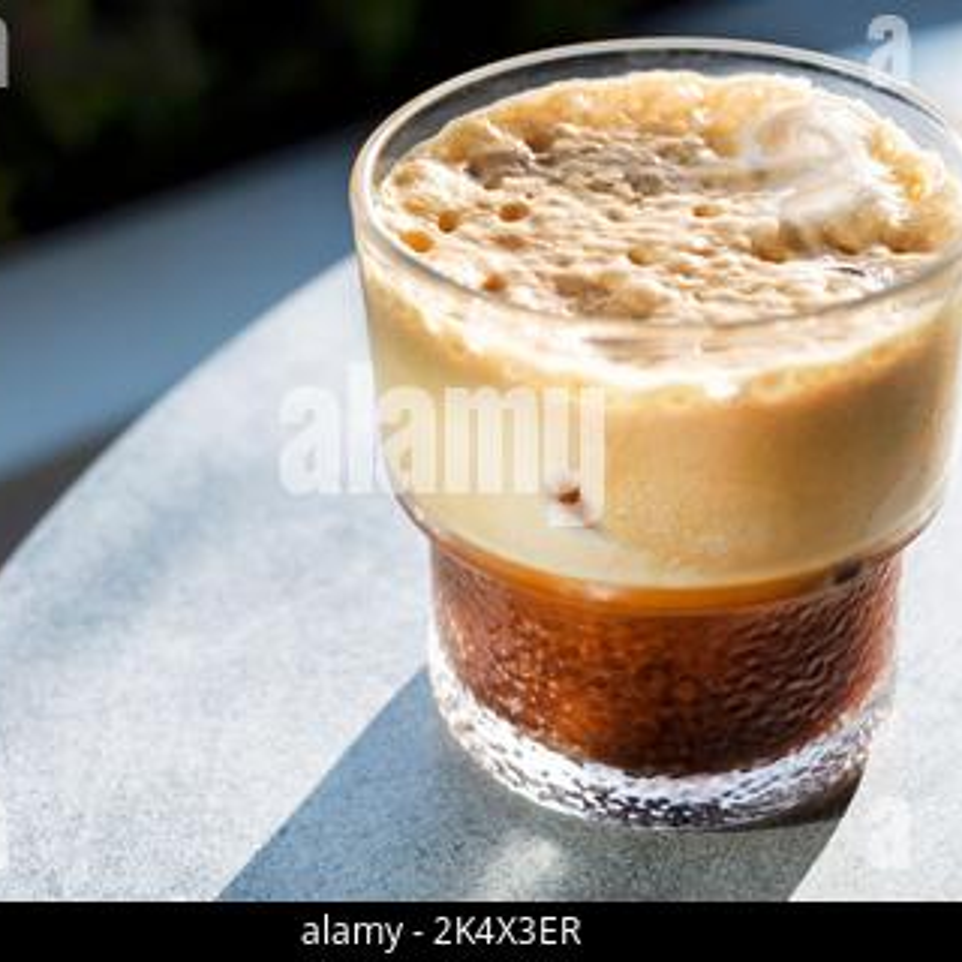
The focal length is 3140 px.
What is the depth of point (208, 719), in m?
0.461
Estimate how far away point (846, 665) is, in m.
0.437
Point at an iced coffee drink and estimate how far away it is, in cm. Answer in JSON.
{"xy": [677, 398], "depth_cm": 39.5}
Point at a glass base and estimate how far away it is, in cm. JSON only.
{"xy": [656, 795], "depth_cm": 43.6}
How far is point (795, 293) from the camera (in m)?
0.407
